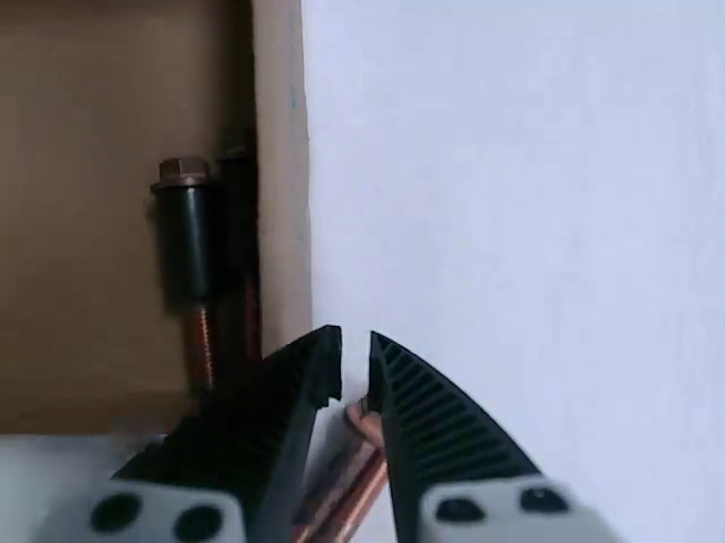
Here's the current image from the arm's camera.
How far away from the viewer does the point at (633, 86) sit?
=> It's 16.9 cm away.
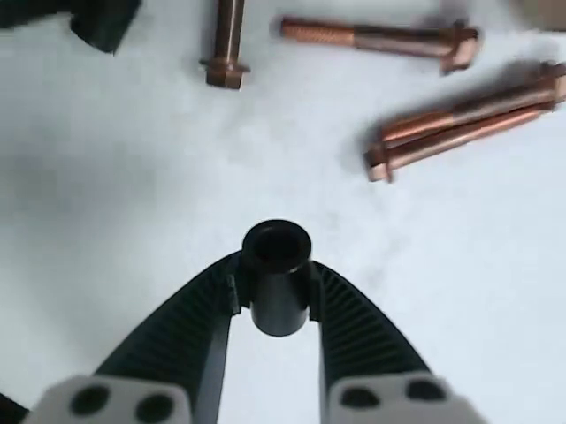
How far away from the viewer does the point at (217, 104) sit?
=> It's 17.8 cm away.
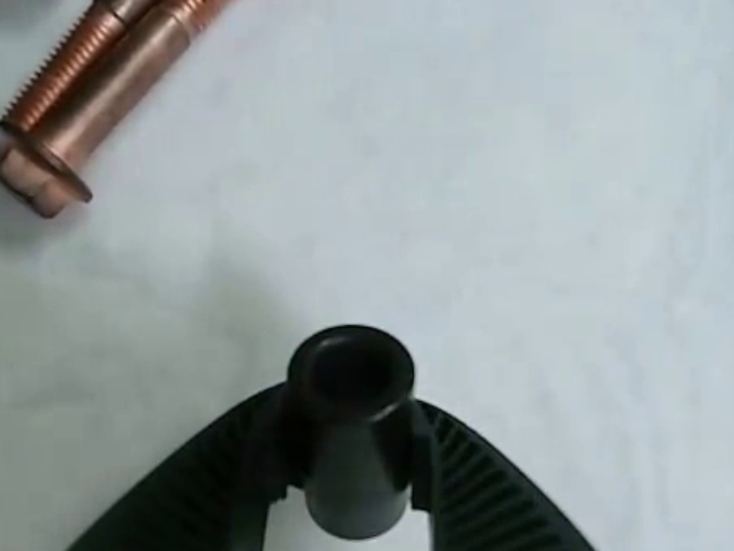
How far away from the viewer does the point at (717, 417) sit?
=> It's 14.9 cm away.
